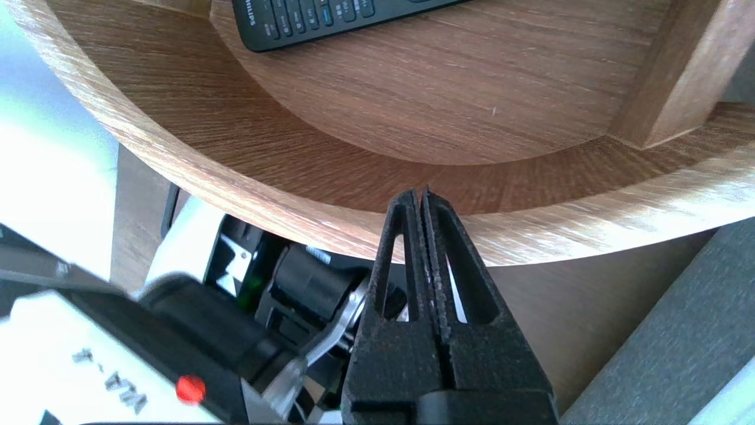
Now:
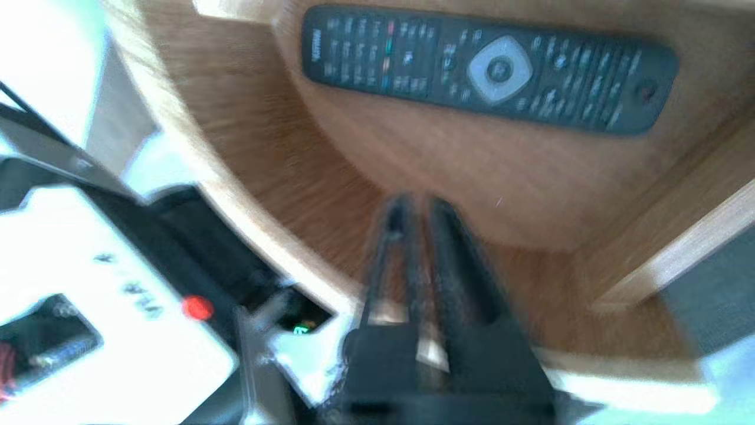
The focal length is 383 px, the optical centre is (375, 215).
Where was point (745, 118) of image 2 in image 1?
out of view
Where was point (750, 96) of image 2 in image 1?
out of view
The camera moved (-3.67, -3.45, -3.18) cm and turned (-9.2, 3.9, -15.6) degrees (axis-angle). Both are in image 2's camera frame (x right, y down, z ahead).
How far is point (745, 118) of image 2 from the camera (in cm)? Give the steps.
In image 1: out of view, so can't triangulate
Depth ~ 17.9 cm
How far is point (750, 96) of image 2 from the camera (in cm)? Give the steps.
In image 1: out of view, so can't triangulate
Depth ~ 18.7 cm
